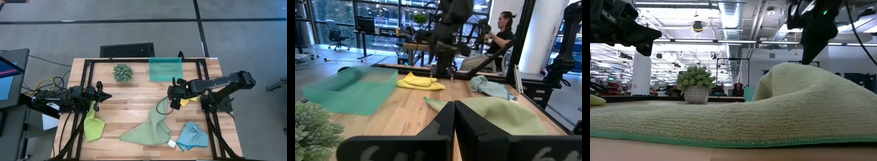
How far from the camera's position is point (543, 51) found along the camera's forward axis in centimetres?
329.7

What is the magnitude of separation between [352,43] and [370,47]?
52.8 centimetres

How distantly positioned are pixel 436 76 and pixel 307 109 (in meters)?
0.56

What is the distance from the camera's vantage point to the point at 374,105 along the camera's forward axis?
1.286 ft

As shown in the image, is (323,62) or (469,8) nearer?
(469,8)

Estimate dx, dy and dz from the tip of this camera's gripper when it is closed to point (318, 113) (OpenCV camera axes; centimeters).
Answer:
(-16.0, 2.0, 6.8)

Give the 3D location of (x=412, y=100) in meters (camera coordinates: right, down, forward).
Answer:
(-0.089, 0.061, 0.480)

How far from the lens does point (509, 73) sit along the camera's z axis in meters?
0.73

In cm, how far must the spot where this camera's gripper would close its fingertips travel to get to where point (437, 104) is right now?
36.4

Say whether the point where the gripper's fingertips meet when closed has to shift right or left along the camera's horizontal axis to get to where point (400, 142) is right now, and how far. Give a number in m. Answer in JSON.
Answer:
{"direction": "left", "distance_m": 0.020}

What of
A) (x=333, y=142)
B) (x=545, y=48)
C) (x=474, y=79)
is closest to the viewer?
(x=333, y=142)

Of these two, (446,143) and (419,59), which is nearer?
(446,143)

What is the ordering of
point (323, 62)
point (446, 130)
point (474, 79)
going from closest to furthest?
point (446, 130), point (474, 79), point (323, 62)

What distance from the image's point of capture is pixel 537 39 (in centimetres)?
325.7

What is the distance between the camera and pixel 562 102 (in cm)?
250.9

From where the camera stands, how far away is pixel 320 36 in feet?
11.64

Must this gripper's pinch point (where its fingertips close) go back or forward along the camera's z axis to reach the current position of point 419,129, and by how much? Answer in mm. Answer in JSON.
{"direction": "forward", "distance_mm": 242}

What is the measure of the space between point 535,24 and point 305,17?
5053 millimetres

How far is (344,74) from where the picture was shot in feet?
1.64

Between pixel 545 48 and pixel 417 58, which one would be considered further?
pixel 545 48

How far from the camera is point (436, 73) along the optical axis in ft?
2.37

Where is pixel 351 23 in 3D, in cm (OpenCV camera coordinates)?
(-209.9, -141.3, 342.6)

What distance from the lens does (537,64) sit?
340.1cm

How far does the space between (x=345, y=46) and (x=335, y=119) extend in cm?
394.6

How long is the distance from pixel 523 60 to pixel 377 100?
3791mm

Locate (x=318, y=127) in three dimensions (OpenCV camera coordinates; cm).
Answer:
(-14.8, 5.6, 17.4)

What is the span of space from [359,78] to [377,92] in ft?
0.77
